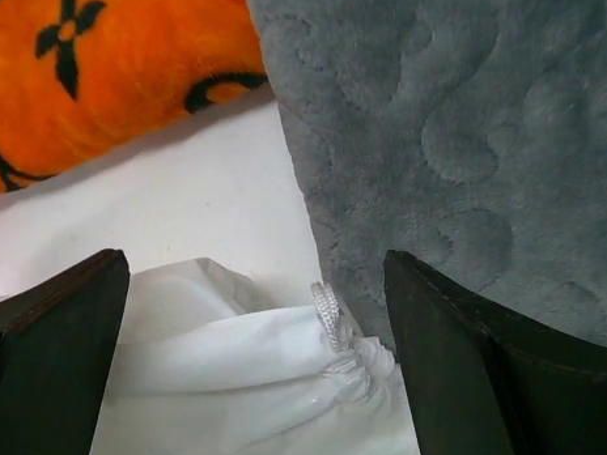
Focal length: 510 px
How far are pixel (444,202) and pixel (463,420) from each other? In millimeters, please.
83 millimeters

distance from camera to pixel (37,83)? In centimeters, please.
22.4 centimeters

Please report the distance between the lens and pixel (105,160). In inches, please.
10.2 inches

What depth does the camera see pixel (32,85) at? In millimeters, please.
227 millimeters

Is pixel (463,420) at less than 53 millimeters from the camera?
No

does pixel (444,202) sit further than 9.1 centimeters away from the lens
Yes

